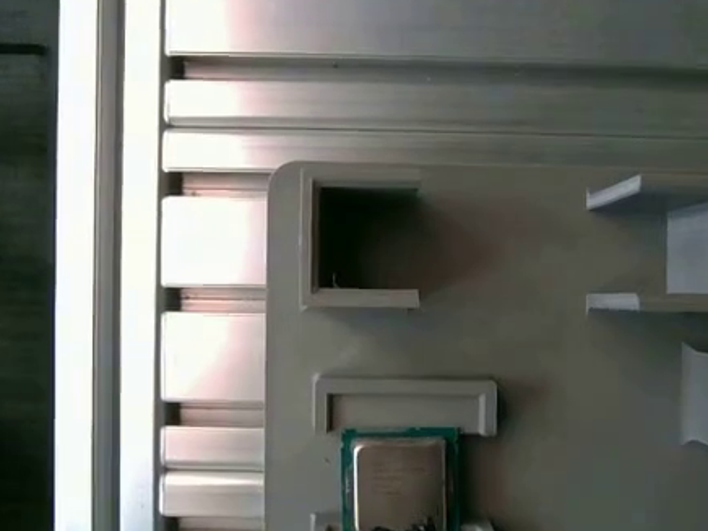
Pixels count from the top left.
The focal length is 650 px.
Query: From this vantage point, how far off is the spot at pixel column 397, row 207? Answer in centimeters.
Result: 21.6 centimeters.
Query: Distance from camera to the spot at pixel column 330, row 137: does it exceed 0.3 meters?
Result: No.
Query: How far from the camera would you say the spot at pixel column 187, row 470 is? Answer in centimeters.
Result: 22.3 centimeters.
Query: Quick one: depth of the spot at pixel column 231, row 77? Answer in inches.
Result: 9.0 inches.
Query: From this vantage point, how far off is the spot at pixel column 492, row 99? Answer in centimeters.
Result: 22.6 centimeters.
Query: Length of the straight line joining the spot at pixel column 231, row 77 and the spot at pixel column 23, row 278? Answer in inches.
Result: 39.2 inches.
